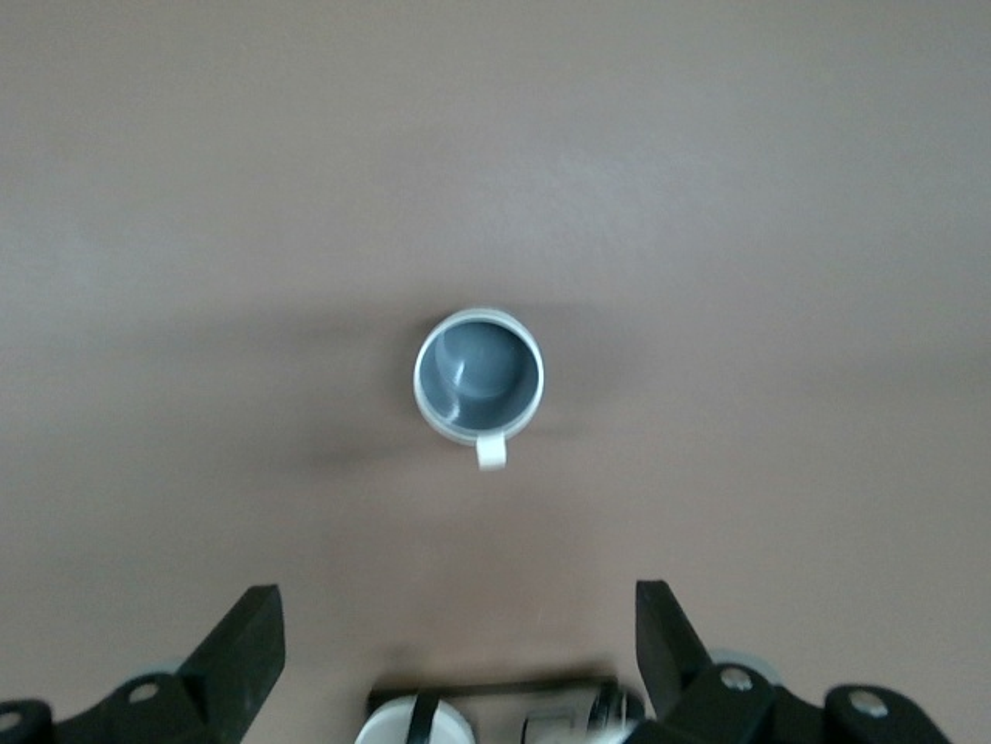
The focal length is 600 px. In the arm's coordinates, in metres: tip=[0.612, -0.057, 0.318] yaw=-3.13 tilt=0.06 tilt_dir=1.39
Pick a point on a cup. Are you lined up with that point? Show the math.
Cup: at (480, 363)
Where the gripper would land: (486, 381)
Error right in the picture: about -0.004 m
Error up in the picture: about 0.014 m
Picture right, in the arm's axes = (cos(yaw), sin(yaw)) = (cos(-3.13), sin(-3.13)) = (-1.000, -0.012)
Picture up, in the arm's axes = (-sin(yaw), cos(yaw)) = (0.012, -1.000)
Move = error right * picture right + error up * picture up = -0.004 * (-1.000, -0.012) + 0.014 * (0.012, -1.000) = (0.004, -0.014) m
Goal = tip + move = (0.612, -0.057) + (0.004, -0.014) = (0.616, -0.071) m
Length of the move = sqrt(0.004^2 + (-0.014)^2) = 0.015 m
Lined up (within 0.02 m)? 0.015 < 0.02, so yes
